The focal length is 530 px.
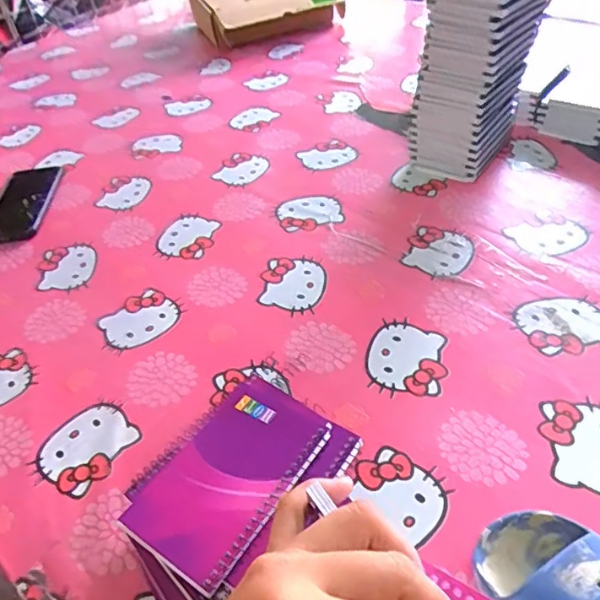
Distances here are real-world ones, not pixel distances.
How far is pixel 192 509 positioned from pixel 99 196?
0.536 meters

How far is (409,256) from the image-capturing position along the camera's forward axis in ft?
1.926

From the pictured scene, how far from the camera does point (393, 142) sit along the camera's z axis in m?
0.766

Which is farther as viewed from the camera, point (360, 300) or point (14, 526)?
point (360, 300)

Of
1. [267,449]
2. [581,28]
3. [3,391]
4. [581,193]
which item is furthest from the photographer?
[581,28]

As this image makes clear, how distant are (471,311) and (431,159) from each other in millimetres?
255

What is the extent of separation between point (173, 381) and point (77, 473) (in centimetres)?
11.2

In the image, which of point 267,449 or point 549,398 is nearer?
point 267,449

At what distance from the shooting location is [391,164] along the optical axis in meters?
0.726

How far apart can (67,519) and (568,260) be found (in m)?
0.532

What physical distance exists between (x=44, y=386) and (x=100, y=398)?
0.064m

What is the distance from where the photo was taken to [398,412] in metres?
0.451

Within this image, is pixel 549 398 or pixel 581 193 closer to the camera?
pixel 549 398

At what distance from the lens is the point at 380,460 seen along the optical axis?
419 millimetres

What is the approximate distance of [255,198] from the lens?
71.2 cm

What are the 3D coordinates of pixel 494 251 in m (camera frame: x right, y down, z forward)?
(0.214, -0.053, 0.584)

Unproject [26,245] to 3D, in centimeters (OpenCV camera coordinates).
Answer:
(-35.3, -7.1, 69.0)

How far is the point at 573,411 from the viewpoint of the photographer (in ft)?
1.416

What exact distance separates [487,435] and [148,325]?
34.9 centimetres

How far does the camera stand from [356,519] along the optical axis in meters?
0.203

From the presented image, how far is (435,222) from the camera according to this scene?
0.628 m

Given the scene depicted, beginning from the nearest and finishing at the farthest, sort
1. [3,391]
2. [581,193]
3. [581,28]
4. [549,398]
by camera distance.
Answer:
1. [549,398]
2. [3,391]
3. [581,193]
4. [581,28]

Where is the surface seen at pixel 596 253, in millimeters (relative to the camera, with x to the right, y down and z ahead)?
(316, -49, 563)
